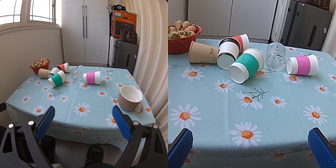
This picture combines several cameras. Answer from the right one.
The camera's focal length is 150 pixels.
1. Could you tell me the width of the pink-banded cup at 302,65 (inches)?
About 2.5in.
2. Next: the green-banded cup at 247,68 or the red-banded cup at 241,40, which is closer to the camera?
The green-banded cup.
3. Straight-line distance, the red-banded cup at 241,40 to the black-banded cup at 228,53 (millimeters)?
About 112mm.
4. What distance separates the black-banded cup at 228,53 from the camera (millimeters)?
About 420mm.
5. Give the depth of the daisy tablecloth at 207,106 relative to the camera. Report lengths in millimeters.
About 321mm.
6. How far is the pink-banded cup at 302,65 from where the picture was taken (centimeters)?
About 45.3cm.
